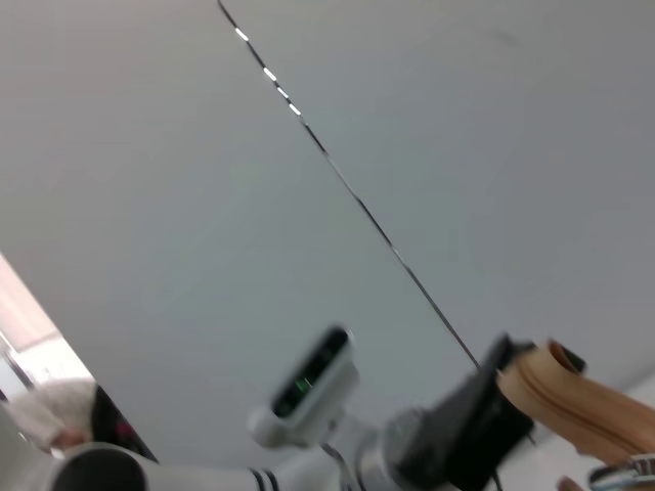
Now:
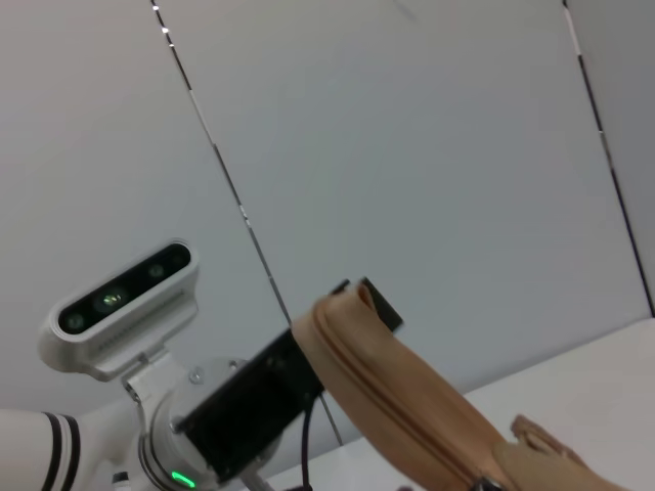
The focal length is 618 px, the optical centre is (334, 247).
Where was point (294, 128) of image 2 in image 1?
[423, 164]
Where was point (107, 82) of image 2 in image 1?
[260, 168]
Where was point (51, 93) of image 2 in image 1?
[218, 189]
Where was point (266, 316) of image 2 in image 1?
[437, 341]
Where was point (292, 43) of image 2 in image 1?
[405, 90]
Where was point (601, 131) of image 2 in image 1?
out of view
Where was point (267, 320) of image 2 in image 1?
[439, 345]
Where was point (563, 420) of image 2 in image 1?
out of view
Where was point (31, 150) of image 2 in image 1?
[212, 239]
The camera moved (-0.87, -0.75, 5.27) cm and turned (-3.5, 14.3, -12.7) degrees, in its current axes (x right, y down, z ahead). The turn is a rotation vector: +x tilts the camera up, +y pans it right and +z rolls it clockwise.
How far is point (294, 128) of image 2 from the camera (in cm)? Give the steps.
Match in image 1: (423, 164)
Lens distortion: small
With the camera's turn undone = (423, 164) rotated by (3.5, -14.3, 12.7) degrees = (290, 131)
Disparity in x = 290 − 294 = -4 px, too small to triangulate
Depth ≈ 64.6 cm
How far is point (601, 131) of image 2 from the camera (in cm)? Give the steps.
Match in image 1: out of view, so can't triangulate
Depth ≈ 67.2 cm
